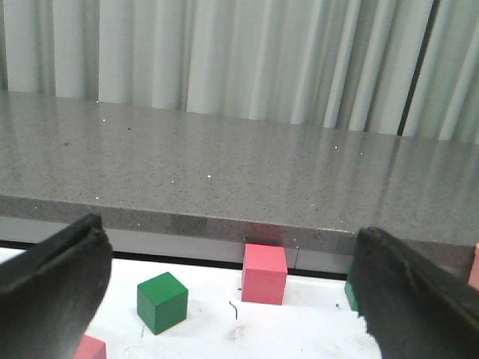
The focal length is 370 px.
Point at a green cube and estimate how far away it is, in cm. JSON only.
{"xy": [162, 295], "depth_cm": 46.4}
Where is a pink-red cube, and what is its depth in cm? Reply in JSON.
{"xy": [265, 268], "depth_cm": 51.5}
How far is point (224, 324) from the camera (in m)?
0.493
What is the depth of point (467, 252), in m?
0.570
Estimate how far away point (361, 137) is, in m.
1.089
